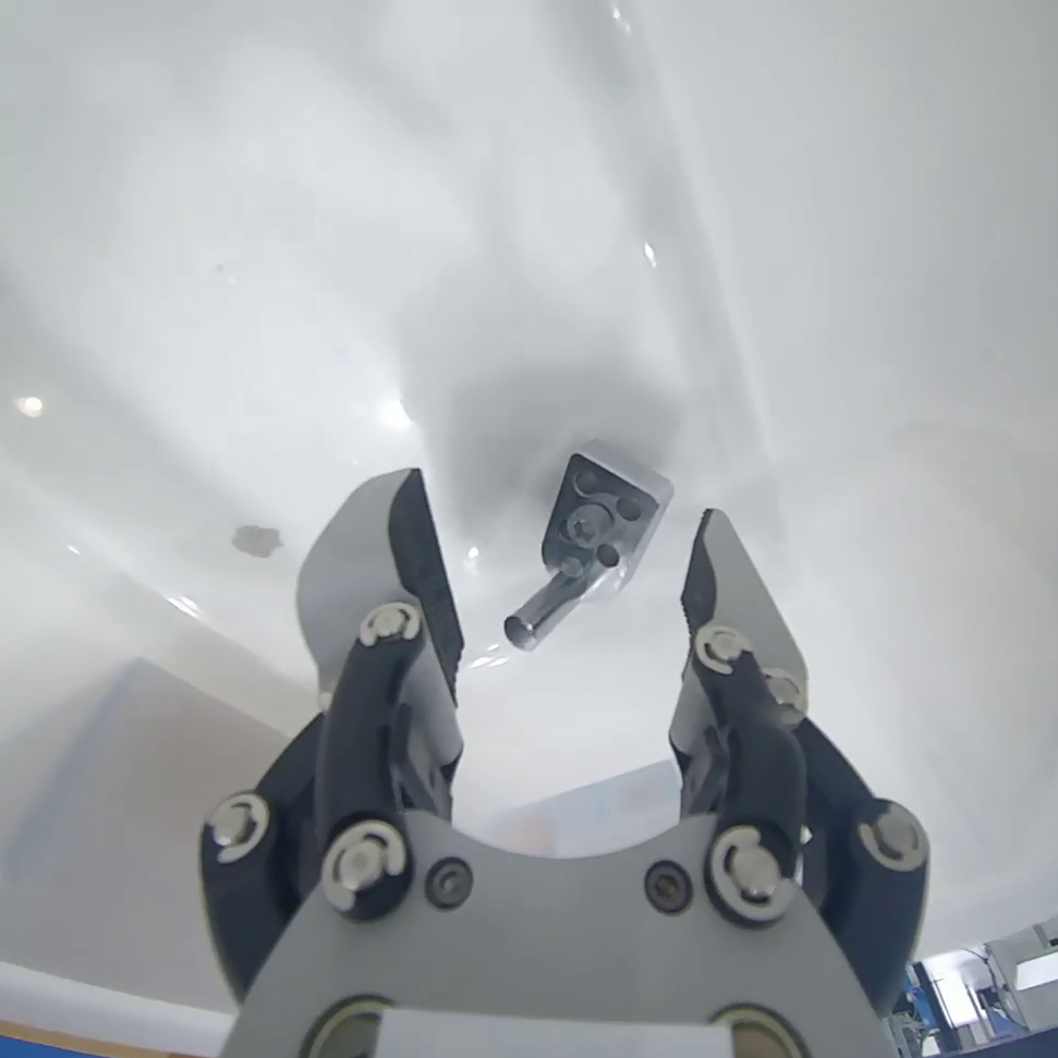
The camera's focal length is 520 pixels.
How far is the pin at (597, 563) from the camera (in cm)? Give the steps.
True span ≈ 2.2 cm
Edges: (543, 540), (629, 578)
Apparent span = √((629 − 543)² + (578 − 540)²) = 94 px
Distance from the camera = focal length × true span / apparent span = 520 × 2.2 / 94 = 12.2 cm
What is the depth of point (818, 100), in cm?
8.3
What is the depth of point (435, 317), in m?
0.10
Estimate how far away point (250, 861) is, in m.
0.07
